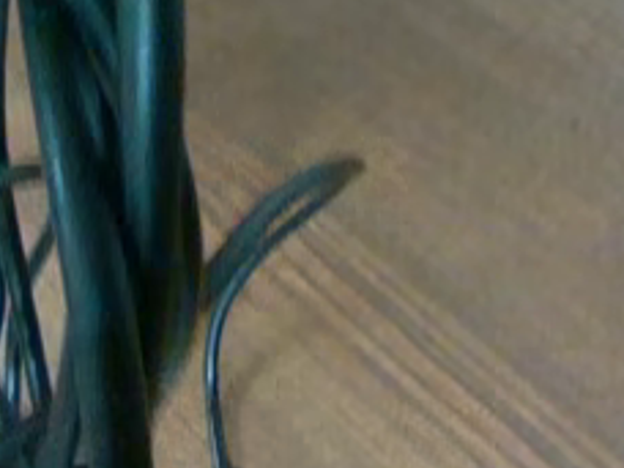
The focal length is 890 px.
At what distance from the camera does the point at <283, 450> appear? 36.1 cm.
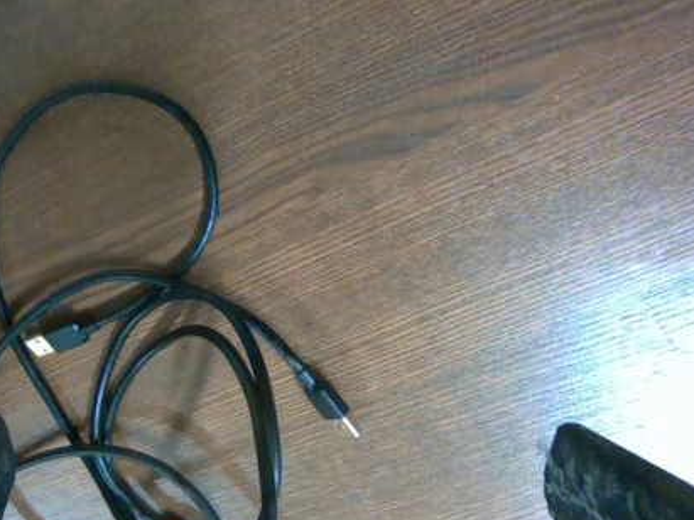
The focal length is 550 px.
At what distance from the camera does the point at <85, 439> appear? 27.9 cm.
